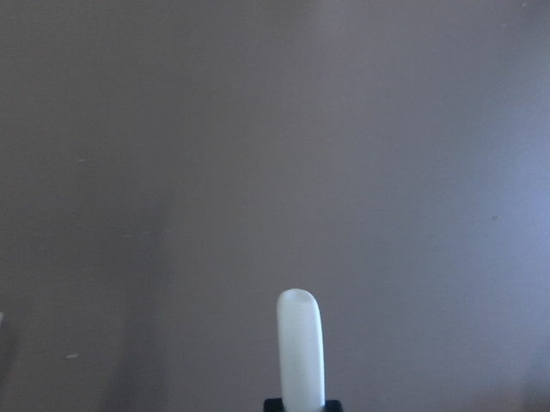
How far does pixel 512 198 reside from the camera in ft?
1.197

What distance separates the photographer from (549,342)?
1.130 ft

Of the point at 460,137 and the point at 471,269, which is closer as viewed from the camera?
the point at 471,269

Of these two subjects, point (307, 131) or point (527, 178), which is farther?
point (527, 178)

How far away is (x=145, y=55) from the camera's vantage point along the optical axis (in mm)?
276

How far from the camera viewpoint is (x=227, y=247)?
26.6 centimetres

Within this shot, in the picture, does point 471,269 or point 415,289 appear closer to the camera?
point 415,289

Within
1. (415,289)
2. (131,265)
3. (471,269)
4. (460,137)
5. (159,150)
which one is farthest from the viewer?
(460,137)

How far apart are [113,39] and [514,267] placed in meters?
0.368

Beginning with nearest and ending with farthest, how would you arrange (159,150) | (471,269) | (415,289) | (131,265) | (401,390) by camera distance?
(131,265)
(159,150)
(401,390)
(415,289)
(471,269)

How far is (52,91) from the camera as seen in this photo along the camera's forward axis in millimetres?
250

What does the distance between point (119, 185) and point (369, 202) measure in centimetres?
18.2

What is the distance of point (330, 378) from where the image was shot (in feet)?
0.885

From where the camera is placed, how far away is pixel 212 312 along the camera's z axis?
254mm

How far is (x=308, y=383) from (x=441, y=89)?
31.0 centimetres

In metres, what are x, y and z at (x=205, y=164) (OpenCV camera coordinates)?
(-0.048, -0.030, 0.273)

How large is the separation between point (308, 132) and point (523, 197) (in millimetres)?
220

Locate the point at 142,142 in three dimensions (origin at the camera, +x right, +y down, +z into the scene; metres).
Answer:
(-0.087, -0.043, 0.262)

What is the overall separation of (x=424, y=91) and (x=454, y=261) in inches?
5.95

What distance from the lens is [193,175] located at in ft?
0.882

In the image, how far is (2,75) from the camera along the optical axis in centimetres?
24.2

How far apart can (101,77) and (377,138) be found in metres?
0.210

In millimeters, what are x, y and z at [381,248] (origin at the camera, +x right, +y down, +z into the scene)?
(81, 31, 306)
